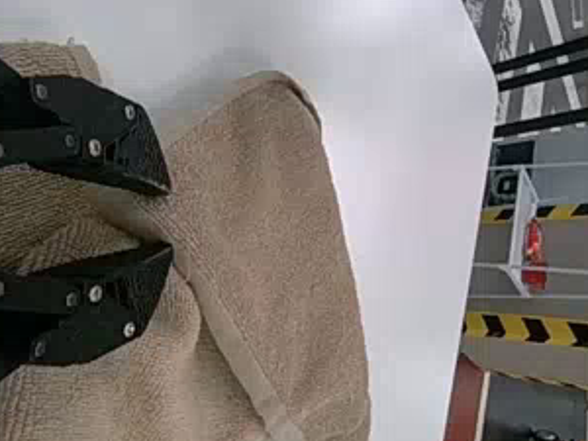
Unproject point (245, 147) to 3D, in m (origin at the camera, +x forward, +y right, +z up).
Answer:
(0.292, -0.032, 0.050)

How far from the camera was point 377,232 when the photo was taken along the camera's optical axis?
428 mm

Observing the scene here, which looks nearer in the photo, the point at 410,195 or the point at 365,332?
the point at 365,332

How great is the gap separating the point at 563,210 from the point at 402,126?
202.0 centimetres

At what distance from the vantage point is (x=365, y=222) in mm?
413

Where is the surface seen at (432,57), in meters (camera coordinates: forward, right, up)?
(0.544, 0.181, 0.213)

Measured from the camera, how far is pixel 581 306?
1.777 metres

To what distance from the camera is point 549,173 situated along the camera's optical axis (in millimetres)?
2112

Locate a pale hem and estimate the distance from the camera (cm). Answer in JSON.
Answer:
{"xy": [238, 357], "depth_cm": 27.7}

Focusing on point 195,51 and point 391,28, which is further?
point 391,28

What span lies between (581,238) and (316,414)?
2.123 meters

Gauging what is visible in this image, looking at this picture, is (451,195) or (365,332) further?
(451,195)

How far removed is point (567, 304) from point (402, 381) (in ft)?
5.804

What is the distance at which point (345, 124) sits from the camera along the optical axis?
0.405m

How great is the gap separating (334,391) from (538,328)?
190.5 cm

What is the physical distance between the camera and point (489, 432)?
2.789m

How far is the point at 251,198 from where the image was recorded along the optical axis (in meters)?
0.294

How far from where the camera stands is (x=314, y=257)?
33.3 centimetres
